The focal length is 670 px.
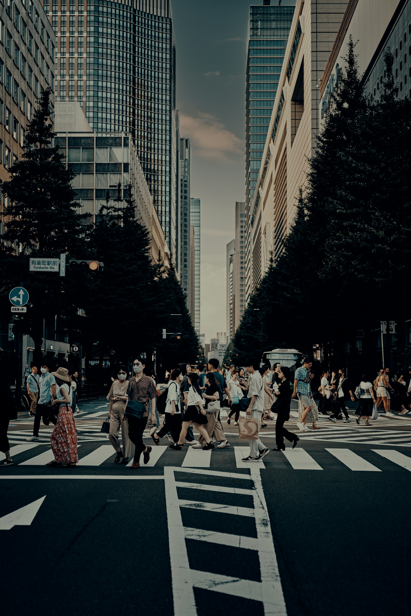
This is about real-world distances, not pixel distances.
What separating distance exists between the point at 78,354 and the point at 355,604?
129 ft

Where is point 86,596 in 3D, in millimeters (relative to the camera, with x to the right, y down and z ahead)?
(-817, 1977, 4562)

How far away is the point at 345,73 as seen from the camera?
52959 mm

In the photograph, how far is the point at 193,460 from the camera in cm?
1216

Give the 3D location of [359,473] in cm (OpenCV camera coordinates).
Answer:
(240, 259, 1040)

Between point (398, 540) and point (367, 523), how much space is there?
0.75m

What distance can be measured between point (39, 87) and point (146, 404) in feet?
182

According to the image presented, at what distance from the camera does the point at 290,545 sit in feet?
19.8

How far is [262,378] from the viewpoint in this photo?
21021 millimetres

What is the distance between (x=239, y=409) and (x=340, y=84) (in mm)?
36740

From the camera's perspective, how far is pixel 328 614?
4255mm

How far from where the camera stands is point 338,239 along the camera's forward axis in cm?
2549

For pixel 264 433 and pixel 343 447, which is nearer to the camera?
pixel 343 447

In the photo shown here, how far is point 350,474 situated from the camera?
406 inches

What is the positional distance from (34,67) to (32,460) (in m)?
52.5

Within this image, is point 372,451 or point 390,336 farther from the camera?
point 390,336

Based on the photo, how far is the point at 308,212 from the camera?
32.8 m

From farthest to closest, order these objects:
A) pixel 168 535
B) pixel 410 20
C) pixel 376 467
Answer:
pixel 410 20
pixel 376 467
pixel 168 535

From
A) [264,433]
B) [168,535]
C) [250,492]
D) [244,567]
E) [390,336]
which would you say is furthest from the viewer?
[390,336]

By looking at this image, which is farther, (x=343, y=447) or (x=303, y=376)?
(x=303, y=376)

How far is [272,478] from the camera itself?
9976 millimetres

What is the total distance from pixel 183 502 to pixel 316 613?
12.7 feet

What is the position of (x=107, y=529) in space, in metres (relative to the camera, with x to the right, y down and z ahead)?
(-0.97, 2.18, 6.57)
